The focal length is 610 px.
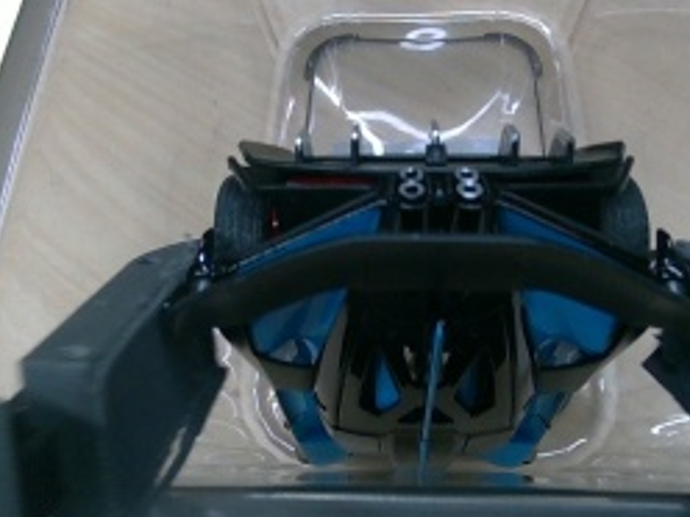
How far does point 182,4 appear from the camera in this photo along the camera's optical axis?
29.6 centimetres

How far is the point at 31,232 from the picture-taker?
25.6cm

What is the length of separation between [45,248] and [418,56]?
17.8 centimetres

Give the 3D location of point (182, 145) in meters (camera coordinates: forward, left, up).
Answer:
(0.263, 0.069, 0.049)

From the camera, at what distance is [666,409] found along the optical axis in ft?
0.66

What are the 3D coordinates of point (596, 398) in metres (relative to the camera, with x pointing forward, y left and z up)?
(0.206, -0.088, -0.049)

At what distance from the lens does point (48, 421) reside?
0.07 m

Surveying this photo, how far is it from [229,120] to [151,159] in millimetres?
37

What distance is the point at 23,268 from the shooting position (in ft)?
0.82

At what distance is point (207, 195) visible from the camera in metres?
0.25

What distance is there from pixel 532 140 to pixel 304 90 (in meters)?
0.10

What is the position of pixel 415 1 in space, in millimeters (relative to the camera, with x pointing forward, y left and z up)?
(281, -34, 123)

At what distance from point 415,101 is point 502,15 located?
0.06 meters

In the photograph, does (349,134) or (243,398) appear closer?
(243,398)

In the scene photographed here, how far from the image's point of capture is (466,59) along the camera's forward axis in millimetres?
266

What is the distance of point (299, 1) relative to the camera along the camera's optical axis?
0.29 meters

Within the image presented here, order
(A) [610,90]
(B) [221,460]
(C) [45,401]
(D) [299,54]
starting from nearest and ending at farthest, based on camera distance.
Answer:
(C) [45,401]
(B) [221,460]
(A) [610,90]
(D) [299,54]

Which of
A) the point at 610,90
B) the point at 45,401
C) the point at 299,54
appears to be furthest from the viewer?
the point at 299,54

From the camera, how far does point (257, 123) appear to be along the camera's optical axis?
263mm

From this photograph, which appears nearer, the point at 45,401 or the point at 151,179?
the point at 45,401

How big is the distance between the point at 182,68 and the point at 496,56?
14.4cm

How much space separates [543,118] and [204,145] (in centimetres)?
14.6

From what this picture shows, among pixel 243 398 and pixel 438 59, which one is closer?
pixel 243 398
